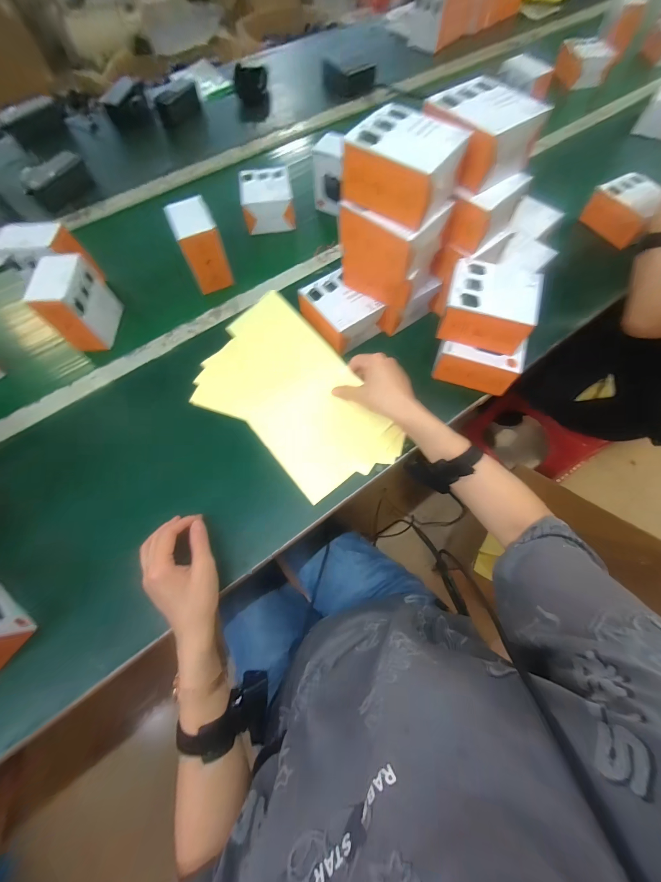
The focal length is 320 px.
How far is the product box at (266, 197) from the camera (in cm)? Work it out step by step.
Endpoints: (267, 168), (266, 234)
Real size ≈ 14.1 cm
Size in the image = √((267 - 266)² + (234 - 168)²) = 66 px
Depth = focal length × real size / size in the image = 320 × 14.1 / 66 = 68.4 cm
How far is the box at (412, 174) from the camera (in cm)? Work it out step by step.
Endpoints: (343, 141), (455, 187)
Real size ≈ 14.5 cm
Size in the image = √((455 - 343)² + (187 - 141)²) = 121 px
Depth = focal length × real size / size in the image = 320 × 14.5 / 121 = 38.3 cm
